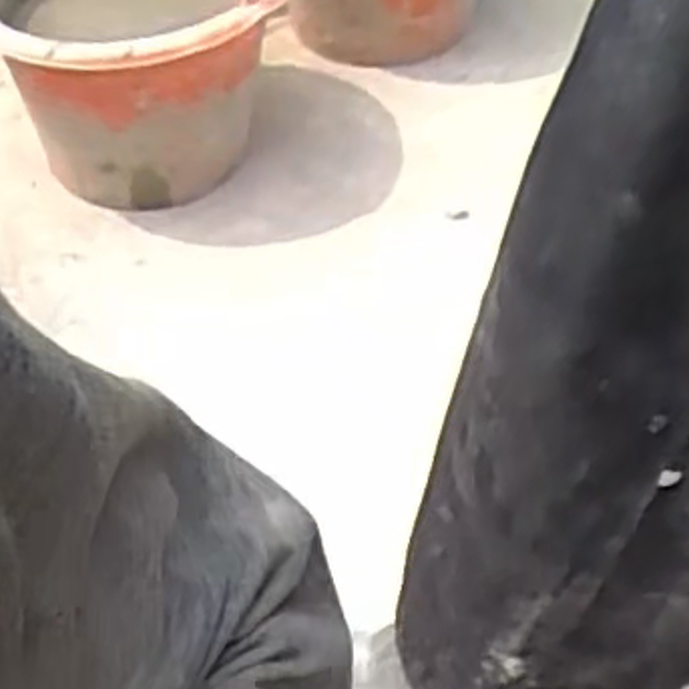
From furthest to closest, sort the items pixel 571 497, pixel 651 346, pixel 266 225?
pixel 266 225, pixel 571 497, pixel 651 346

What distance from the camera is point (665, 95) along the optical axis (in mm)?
349

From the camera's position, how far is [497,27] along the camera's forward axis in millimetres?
1305

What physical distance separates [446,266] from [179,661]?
90.7 centimetres

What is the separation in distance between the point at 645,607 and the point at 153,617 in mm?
282

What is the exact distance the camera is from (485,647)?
52.7cm

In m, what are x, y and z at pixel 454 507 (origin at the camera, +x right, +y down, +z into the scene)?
(0.047, 0.071, 0.516)

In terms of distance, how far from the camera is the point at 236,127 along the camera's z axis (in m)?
1.165

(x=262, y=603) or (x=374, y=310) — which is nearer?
(x=262, y=603)

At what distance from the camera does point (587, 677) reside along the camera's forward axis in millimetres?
515

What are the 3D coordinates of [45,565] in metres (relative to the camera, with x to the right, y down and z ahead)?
(-0.055, 0.041, 0.213)

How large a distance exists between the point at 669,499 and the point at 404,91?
0.882 meters

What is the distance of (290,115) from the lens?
1251 mm

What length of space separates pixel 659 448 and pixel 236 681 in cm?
20.6

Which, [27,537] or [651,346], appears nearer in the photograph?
[27,537]

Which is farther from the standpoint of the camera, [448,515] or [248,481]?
[448,515]

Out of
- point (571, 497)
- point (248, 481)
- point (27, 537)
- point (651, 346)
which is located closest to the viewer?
point (27, 537)

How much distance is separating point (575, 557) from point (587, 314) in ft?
0.395

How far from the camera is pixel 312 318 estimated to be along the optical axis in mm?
1218

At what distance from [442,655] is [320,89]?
81.2 cm

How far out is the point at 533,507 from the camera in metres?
0.464

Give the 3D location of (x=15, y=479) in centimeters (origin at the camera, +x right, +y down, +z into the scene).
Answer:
(-5.6, 2.3, 19.8)

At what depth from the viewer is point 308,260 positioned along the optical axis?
112.8 centimetres
